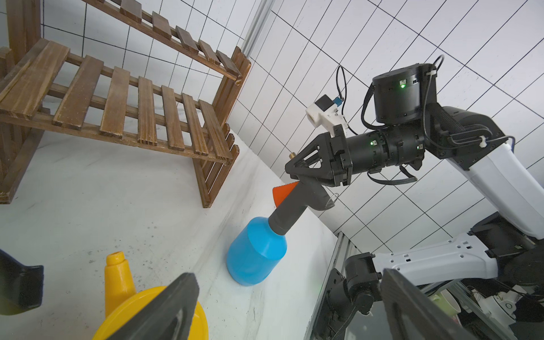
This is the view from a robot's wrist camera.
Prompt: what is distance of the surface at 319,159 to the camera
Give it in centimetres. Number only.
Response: 29.8

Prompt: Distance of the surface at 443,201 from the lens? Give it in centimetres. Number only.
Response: 56.9

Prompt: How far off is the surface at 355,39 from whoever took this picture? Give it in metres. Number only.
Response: 0.587

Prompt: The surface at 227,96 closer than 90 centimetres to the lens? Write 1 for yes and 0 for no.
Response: 1

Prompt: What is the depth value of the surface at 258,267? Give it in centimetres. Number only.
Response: 33.3

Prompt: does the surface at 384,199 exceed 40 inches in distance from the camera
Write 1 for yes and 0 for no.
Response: 0

